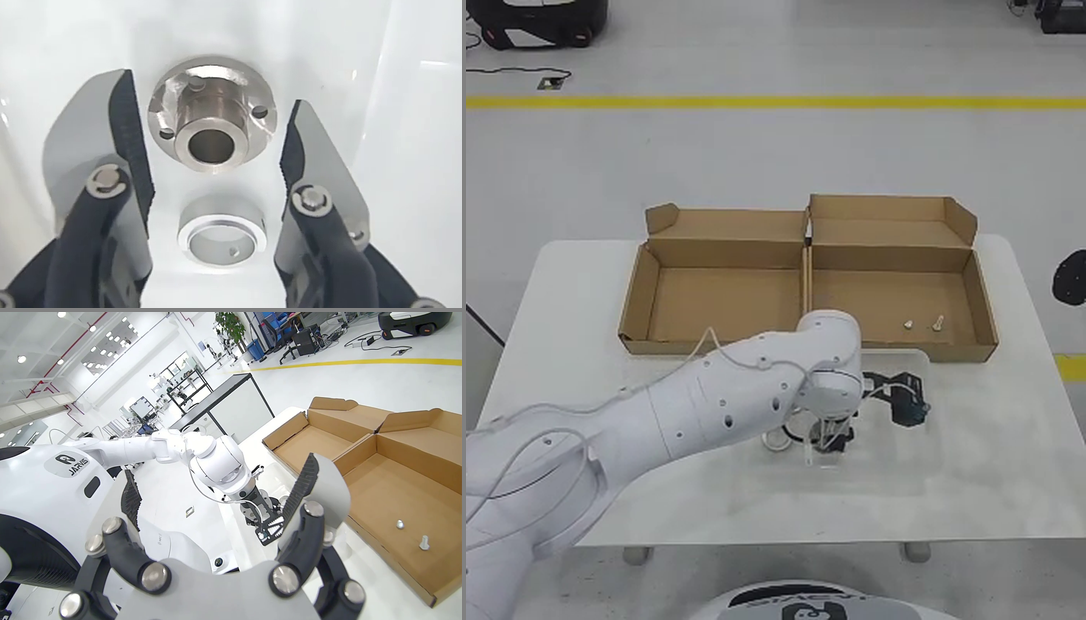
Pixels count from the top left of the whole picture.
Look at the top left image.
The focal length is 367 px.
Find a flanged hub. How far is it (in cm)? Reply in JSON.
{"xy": [212, 125], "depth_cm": 13.9}
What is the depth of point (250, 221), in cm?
19.2
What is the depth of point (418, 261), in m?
0.222
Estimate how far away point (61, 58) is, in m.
0.155
